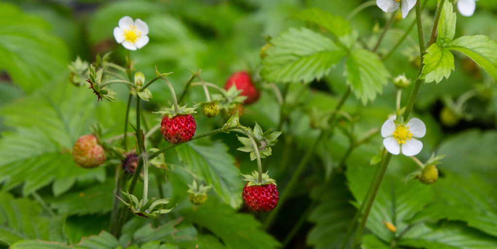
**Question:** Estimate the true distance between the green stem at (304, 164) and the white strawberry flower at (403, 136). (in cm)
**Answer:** 7.6 centimeters

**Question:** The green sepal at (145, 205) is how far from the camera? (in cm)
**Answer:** 19.2 centimeters

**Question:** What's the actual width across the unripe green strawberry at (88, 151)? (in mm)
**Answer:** 12 millimeters

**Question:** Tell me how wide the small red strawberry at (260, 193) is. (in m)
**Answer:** 0.013 meters

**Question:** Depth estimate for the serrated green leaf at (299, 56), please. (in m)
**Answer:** 0.261 meters

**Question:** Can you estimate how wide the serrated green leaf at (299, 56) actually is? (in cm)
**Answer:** 2.3 centimeters

